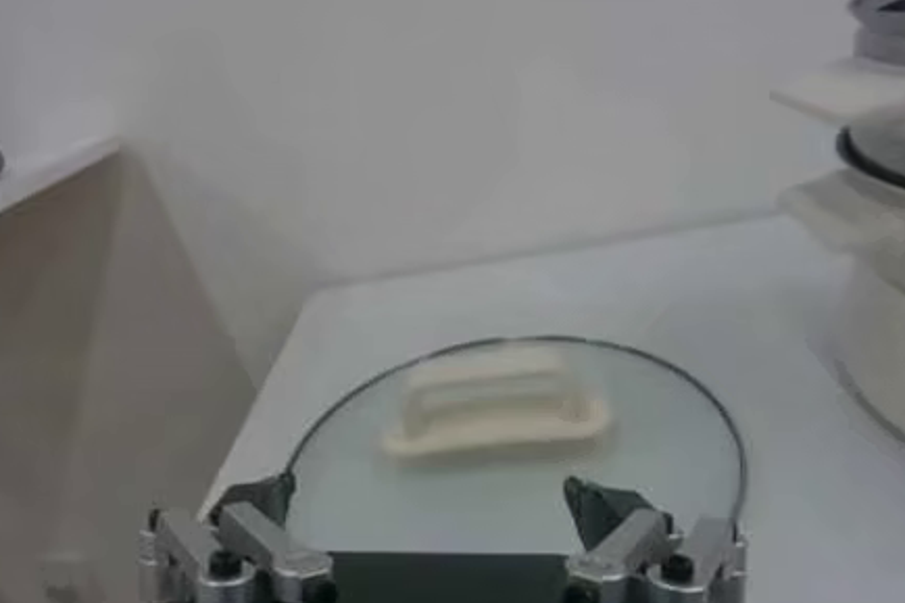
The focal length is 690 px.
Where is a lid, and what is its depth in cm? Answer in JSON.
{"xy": [436, 460], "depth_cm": 44.2}
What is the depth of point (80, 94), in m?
0.704
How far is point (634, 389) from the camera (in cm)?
46.5
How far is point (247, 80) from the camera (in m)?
0.677
